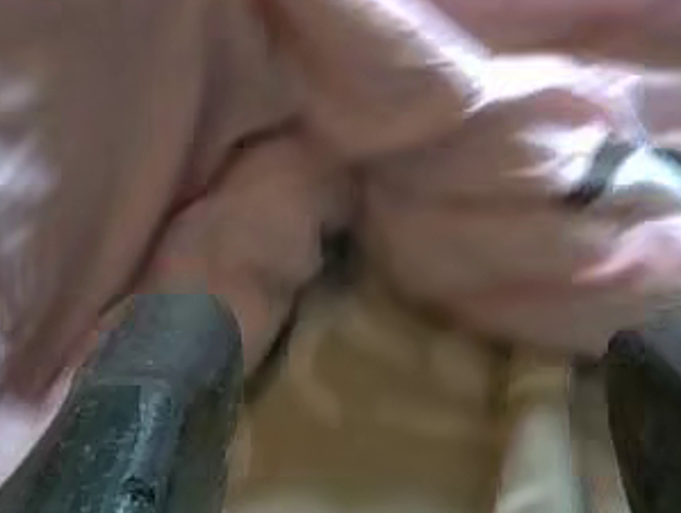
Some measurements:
| camera distance difference the surface at (629, 51) vs the folded blanket hem at (376, 46) | 10.1 centimeters |
| the surface at (206, 83) depth (from camera) | 28.8 centimeters |
| spatial distance the surface at (347, 457) to the folded blanket hem at (376, 46) | 12.9 centimeters |
